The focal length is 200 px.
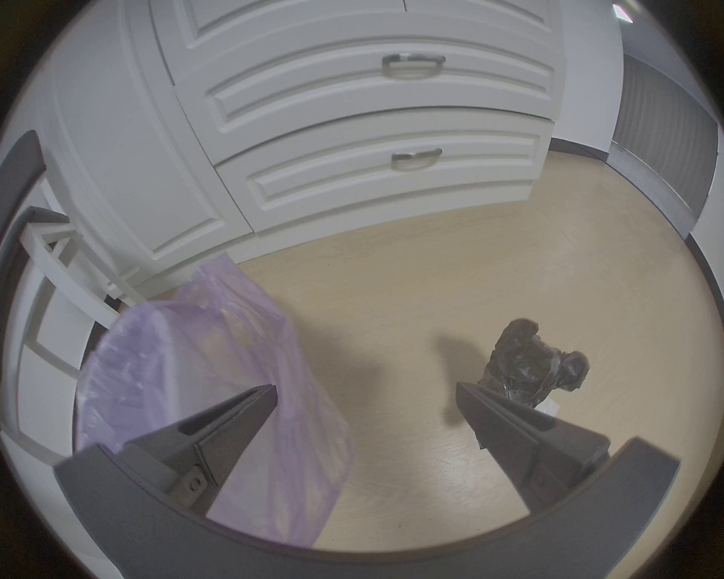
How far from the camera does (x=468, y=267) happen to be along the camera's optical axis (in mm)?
370

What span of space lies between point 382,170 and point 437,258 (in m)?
0.22

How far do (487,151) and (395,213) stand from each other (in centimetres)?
27.1

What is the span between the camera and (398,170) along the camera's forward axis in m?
0.37

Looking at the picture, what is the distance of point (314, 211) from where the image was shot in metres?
0.42

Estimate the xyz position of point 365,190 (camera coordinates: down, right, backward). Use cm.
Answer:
(-21.9, 0.9, -40.1)

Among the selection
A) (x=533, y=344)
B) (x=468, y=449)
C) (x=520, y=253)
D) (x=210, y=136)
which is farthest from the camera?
(x=520, y=253)

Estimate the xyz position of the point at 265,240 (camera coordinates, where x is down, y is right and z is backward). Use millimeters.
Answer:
(-128, -249, -466)

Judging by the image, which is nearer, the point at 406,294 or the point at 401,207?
the point at 406,294

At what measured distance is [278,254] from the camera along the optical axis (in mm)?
495

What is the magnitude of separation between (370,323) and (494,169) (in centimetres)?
47.9

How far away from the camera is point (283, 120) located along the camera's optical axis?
0.26m

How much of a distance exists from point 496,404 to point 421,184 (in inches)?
17.96

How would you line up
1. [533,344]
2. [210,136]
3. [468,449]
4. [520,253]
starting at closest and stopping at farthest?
[533,344] → [468,449] → [210,136] → [520,253]

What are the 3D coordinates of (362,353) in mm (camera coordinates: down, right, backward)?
(103, 1, -309)

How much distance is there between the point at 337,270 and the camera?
42.4cm

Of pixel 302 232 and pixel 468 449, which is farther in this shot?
pixel 302 232

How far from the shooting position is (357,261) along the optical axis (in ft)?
1.41

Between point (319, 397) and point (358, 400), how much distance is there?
63 mm

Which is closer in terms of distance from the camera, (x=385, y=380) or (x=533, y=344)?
(x=533, y=344)

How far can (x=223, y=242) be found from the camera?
16.91 inches

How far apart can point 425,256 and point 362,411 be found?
32.2 centimetres

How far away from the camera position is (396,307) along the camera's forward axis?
0.35 m
